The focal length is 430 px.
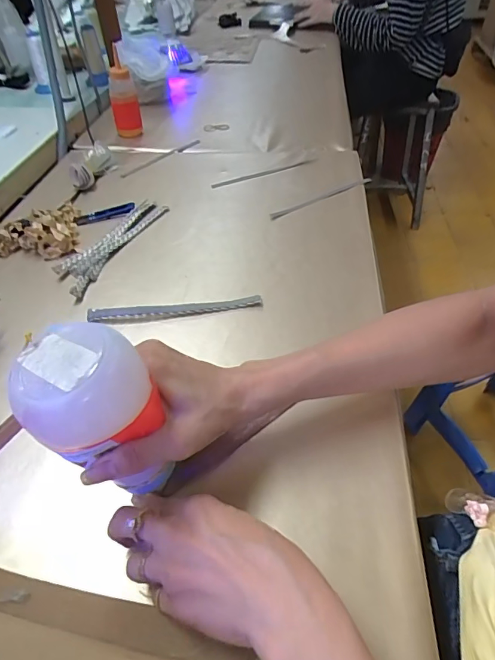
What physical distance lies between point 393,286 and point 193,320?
1.354m

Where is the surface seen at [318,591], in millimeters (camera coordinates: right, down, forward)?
(38, 139, 227)

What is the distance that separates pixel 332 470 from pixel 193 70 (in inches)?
40.71

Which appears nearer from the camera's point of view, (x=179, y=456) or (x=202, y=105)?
(x=179, y=456)

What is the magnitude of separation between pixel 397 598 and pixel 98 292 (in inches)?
16.22

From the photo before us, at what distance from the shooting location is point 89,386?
21.1cm

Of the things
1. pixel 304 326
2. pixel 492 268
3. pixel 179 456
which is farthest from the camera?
pixel 492 268

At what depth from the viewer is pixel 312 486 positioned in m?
0.335

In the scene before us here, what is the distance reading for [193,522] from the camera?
10.11 inches

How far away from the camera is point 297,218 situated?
597 mm

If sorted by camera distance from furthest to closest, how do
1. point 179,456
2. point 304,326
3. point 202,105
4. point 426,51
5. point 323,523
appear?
1. point 426,51
2. point 202,105
3. point 304,326
4. point 323,523
5. point 179,456

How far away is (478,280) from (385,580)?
1.688 meters

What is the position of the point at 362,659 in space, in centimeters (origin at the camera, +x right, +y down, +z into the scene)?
(5.4, 15.5, 20.1)

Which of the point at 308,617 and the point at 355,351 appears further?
the point at 355,351

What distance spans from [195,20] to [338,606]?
1740mm

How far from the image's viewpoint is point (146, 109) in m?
0.905

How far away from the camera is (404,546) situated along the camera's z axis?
11.80 inches

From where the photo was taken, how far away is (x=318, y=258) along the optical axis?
1.759 feet

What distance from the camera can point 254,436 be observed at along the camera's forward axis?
0.365 meters

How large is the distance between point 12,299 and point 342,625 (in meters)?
0.465

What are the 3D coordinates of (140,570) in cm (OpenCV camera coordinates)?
(-6.6, 14.7, 26.1)

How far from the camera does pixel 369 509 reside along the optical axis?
31.9 centimetres

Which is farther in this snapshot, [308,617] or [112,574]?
[112,574]
